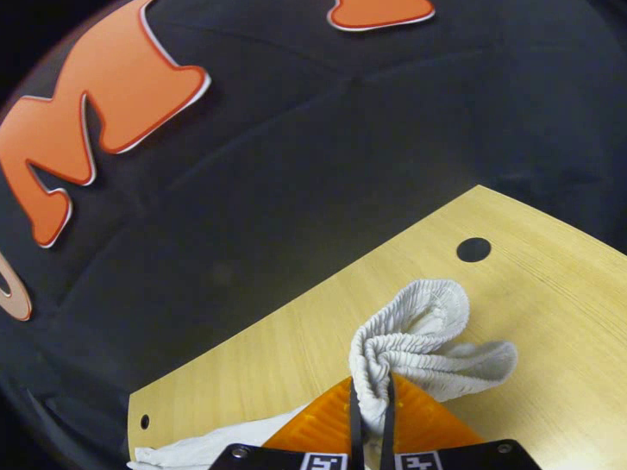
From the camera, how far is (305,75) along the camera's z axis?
0.307 metres

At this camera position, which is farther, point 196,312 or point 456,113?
point 196,312

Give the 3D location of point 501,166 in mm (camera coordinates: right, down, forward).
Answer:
(369, -171, 451)

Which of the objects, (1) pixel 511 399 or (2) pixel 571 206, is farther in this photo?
(2) pixel 571 206

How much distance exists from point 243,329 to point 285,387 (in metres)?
0.209

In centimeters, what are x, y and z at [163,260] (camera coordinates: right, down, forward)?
(-25.1, 3.9, 41.0)

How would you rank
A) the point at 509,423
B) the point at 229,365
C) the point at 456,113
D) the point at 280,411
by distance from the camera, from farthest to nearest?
the point at 229,365 → the point at 456,113 → the point at 280,411 → the point at 509,423

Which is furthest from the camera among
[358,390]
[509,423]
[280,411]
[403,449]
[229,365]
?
[229,365]

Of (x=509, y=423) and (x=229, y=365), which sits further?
(x=229, y=365)

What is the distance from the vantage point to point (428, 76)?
0.332 meters

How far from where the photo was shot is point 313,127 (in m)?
0.353

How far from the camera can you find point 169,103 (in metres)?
0.285

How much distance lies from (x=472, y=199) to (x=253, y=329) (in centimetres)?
52.4

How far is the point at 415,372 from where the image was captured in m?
0.131

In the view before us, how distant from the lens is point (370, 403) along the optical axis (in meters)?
0.095

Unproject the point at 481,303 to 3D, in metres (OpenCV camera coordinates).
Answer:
(0.208, 0.095, 0.288)

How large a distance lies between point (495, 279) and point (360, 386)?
11.58 inches

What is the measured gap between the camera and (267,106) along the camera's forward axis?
0.323m

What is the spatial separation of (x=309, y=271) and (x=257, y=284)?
9.8cm

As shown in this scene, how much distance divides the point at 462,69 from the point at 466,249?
0.345 meters

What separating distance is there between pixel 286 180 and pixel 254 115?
0.381ft

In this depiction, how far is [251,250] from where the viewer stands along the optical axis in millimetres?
444

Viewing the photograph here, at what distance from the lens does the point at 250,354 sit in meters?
0.447
